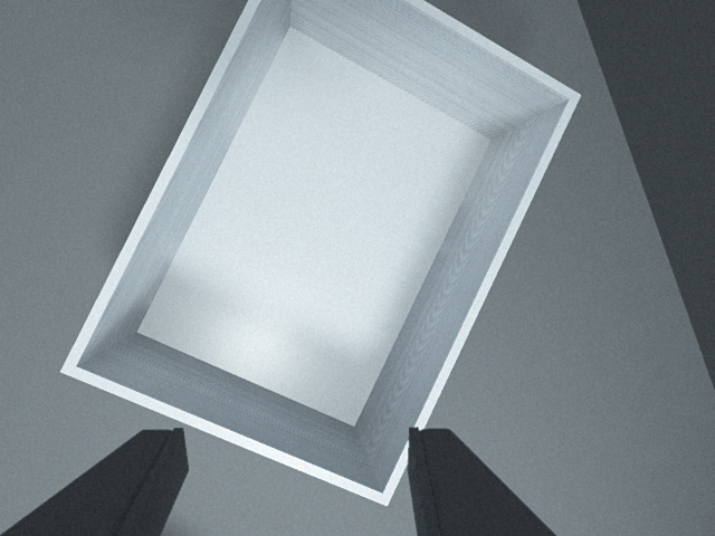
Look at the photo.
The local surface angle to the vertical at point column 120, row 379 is 1°.
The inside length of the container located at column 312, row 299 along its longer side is 203 mm.
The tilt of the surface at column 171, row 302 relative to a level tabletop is 0°.
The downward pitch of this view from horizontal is 81°.
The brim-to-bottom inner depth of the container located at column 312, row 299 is 86 mm.
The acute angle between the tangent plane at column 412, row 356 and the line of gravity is 0°.
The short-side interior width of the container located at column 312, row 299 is 143 mm.
